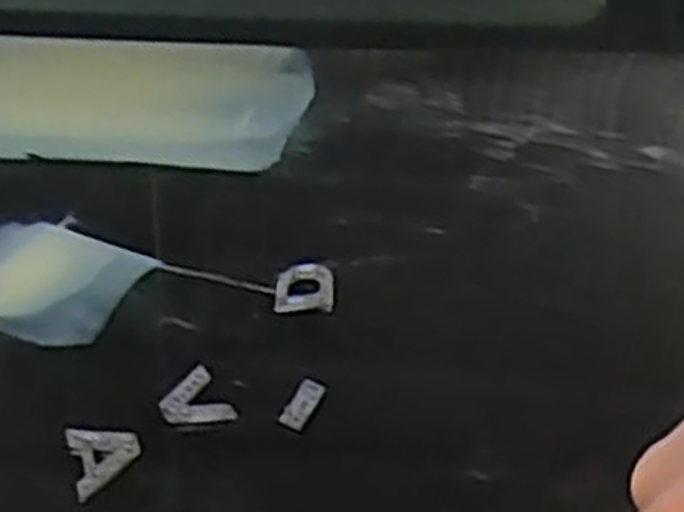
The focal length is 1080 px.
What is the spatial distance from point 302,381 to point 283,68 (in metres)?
0.26

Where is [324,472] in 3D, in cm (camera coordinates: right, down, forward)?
(-0.6, 7.4, 36.4)

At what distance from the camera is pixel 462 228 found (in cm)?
49.0

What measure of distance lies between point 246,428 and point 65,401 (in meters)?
0.07

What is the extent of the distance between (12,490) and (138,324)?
9.1cm

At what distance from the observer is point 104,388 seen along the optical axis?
38.7cm

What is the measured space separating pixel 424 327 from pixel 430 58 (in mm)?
236

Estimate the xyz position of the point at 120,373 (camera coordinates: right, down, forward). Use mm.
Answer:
(-82, 43, 395)

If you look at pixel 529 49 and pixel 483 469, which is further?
pixel 529 49

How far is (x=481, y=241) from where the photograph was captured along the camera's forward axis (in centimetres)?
48.5

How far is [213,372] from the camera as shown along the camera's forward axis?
40.0 cm

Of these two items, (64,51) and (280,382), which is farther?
(64,51)

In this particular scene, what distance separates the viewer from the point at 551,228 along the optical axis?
49.5 centimetres

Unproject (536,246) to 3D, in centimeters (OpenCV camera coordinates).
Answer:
(8.6, -0.4, 48.4)

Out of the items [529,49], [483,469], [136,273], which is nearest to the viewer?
[483,469]

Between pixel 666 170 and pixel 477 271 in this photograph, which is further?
pixel 666 170

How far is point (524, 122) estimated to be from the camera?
1.876 ft

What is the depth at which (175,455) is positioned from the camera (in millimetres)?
367

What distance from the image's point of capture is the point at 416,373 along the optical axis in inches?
16.31

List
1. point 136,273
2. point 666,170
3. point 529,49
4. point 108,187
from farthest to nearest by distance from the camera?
point 529,49 → point 666,170 → point 108,187 → point 136,273

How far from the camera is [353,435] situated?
381 mm

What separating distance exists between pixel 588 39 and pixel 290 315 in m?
0.33

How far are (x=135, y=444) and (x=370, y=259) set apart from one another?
0.14 m
